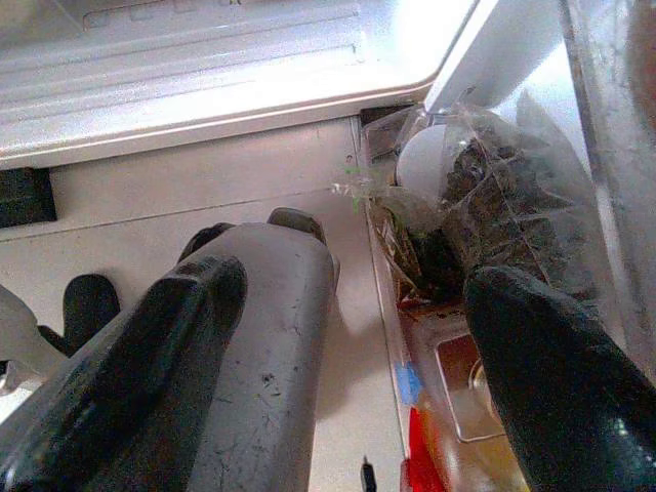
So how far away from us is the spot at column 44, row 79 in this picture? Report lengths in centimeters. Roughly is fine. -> 44
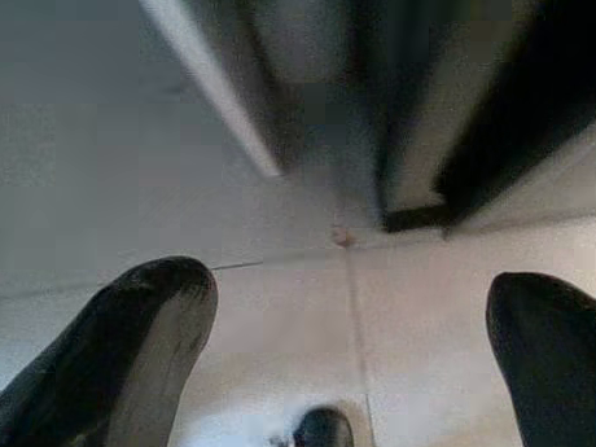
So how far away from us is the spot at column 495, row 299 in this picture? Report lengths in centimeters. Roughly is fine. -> 10
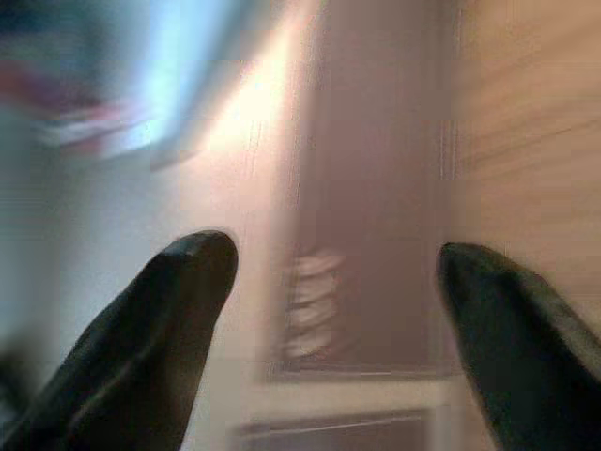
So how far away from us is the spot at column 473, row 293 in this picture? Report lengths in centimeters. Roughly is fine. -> 8
